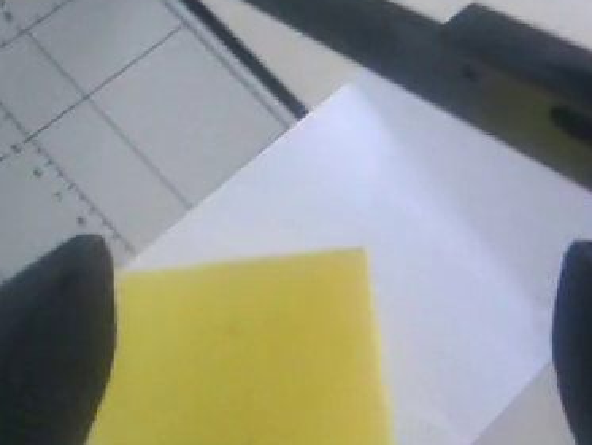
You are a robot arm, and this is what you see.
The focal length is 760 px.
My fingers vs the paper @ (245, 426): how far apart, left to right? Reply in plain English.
Close to 19 mm left.
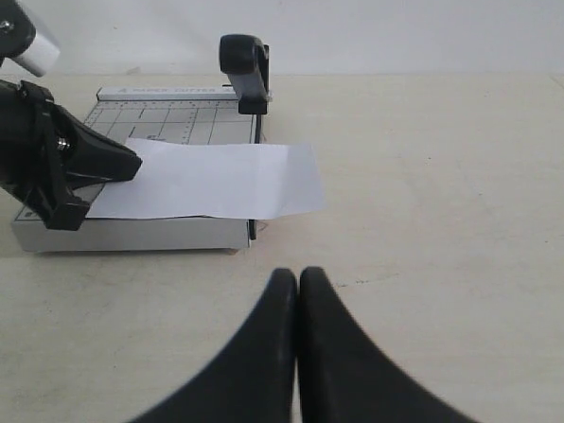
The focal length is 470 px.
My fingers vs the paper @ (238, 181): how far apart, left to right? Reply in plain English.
Close to 48 mm left.
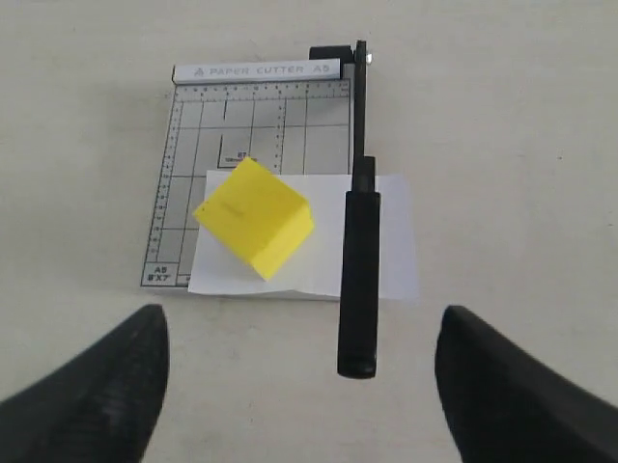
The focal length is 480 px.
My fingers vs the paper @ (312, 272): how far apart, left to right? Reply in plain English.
Close to 9 mm right.
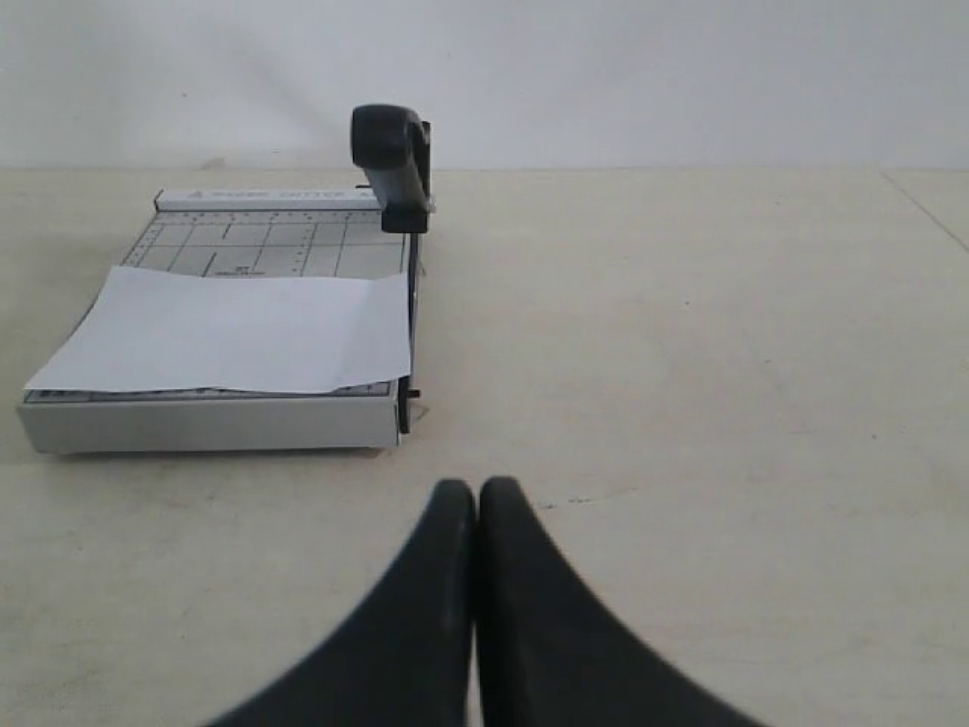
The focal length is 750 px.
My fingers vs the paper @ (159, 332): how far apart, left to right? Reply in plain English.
Close to 167 mm left.
